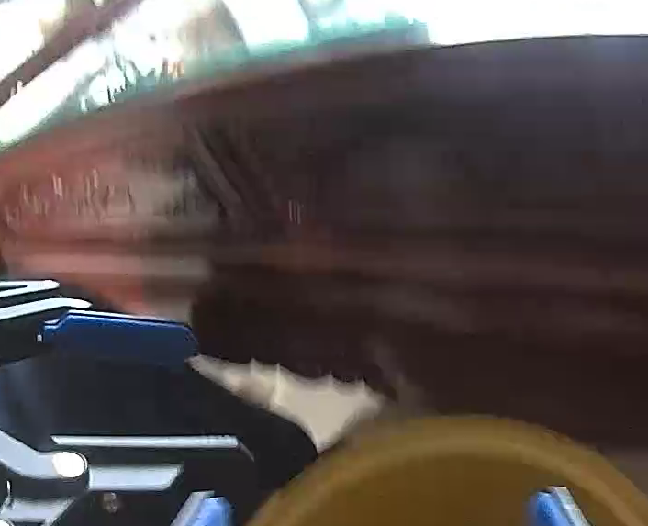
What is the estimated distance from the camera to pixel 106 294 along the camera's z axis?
1.788ft

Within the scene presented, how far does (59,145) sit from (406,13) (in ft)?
0.96

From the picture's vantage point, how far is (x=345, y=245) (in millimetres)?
328

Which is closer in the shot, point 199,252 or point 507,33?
point 507,33

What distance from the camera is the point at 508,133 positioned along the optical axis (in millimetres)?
220

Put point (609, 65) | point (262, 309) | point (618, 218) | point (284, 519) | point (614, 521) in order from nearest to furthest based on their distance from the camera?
point (609, 65) → point (618, 218) → point (614, 521) → point (284, 519) → point (262, 309)

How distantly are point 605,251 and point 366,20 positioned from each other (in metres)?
0.15

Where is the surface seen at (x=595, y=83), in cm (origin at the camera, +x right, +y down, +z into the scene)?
(9.3, -6.7, 17.7)

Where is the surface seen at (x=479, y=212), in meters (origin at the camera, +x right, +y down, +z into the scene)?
(0.074, -0.025, 0.263)

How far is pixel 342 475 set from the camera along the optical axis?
1.142ft

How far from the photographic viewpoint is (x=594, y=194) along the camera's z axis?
0.722 feet

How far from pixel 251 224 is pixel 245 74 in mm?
130

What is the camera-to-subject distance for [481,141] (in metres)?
0.23

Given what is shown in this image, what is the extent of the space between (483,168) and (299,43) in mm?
96

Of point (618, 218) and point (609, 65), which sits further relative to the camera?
point (618, 218)

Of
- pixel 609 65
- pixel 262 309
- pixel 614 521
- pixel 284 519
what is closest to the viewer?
pixel 609 65

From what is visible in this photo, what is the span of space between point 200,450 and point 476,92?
162 mm

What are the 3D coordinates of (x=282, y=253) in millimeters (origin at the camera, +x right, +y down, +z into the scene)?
(-27, -6, 363)

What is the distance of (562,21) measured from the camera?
162mm

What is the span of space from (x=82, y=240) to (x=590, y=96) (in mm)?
466

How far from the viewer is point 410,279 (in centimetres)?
31.4

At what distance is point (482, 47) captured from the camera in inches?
7.28

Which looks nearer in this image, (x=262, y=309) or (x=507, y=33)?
(x=507, y=33)
